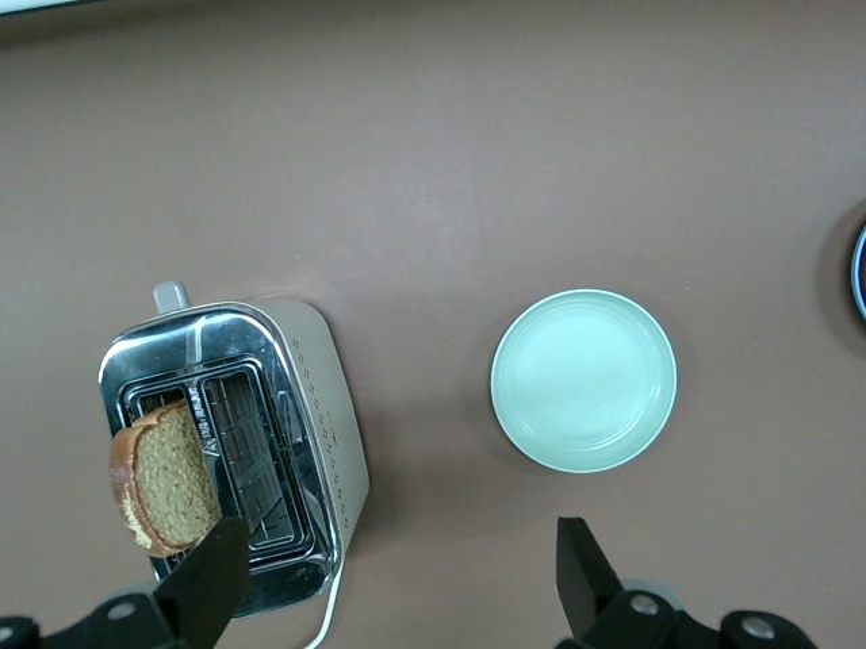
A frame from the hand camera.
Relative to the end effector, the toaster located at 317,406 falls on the left.
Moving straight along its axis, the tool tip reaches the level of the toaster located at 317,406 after 0.269 m.
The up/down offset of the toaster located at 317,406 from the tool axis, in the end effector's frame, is 0.024 m down.
